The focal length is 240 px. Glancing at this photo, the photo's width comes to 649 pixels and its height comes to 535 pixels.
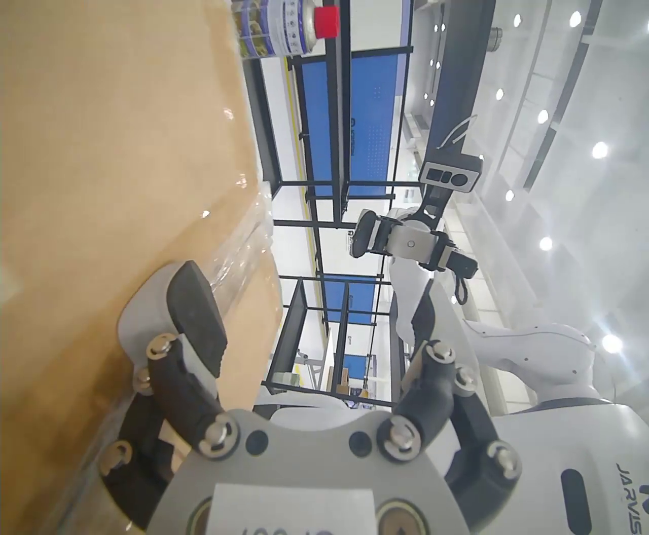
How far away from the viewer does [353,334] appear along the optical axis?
436.5 centimetres

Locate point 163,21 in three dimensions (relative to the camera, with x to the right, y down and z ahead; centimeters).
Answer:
(-5.0, -8.5, 7.4)

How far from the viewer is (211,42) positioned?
99 mm

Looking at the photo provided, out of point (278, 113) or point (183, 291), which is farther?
point (278, 113)

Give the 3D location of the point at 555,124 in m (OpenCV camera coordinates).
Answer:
(3.844, -2.304, 3.450)

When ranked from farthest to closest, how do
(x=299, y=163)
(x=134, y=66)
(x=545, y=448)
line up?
(x=299, y=163) > (x=545, y=448) > (x=134, y=66)

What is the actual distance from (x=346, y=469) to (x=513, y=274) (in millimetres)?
5436

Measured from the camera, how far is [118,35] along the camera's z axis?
61mm

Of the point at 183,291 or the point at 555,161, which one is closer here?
the point at 183,291

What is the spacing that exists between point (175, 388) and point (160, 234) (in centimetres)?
6.0

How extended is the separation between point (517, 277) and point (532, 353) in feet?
16.007

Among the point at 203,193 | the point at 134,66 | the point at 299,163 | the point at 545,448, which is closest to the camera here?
the point at 134,66

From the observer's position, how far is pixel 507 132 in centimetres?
432.0

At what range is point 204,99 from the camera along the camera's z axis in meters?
0.102

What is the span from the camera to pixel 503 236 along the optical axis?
4.546 meters

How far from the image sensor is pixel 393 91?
221.2 cm

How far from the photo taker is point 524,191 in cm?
423.2

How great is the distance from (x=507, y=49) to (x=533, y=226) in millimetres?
3213

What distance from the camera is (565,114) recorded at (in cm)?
326.0

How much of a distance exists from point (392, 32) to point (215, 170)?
2.756 metres

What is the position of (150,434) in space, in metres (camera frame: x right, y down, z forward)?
(-0.050, 0.051, 0.073)

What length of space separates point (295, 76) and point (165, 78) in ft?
9.551

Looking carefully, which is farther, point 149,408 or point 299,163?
point 299,163
